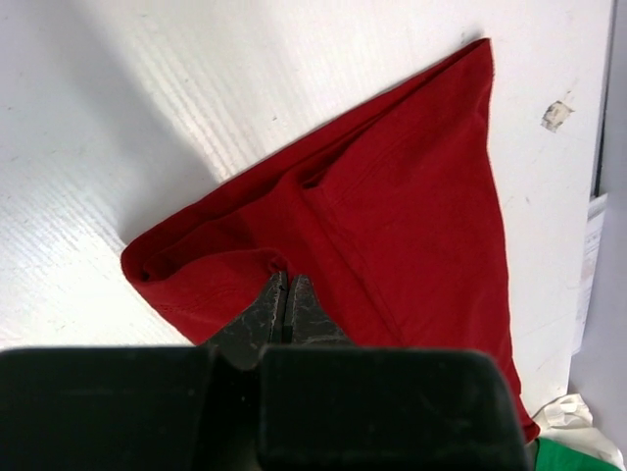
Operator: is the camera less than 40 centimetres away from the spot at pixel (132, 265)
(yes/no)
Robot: yes
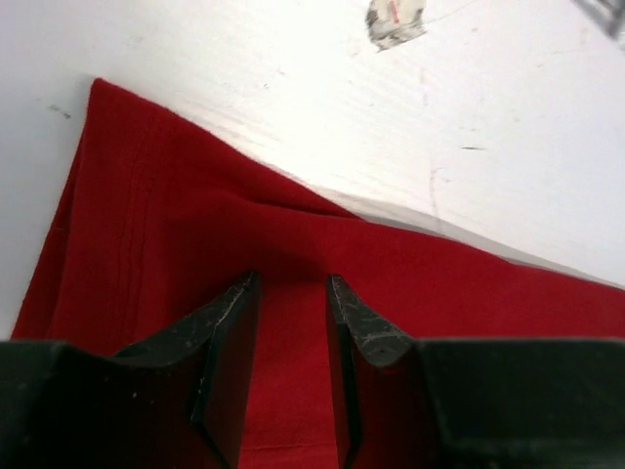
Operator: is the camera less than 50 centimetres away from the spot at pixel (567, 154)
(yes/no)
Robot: yes
